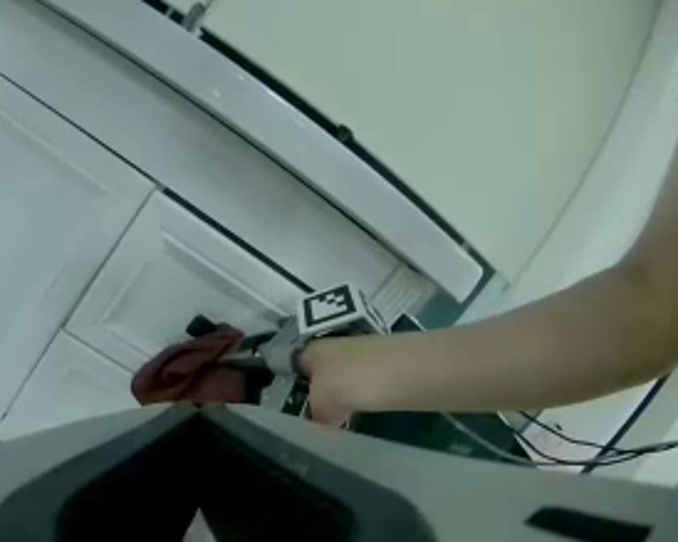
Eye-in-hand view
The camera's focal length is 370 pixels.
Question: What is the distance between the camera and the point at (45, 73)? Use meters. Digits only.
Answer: 0.27

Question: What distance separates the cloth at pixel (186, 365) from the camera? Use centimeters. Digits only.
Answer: 41

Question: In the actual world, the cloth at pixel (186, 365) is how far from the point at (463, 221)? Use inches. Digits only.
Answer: 43

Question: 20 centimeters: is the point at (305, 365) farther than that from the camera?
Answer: Yes.

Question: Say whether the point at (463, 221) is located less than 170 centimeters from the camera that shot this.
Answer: Yes.

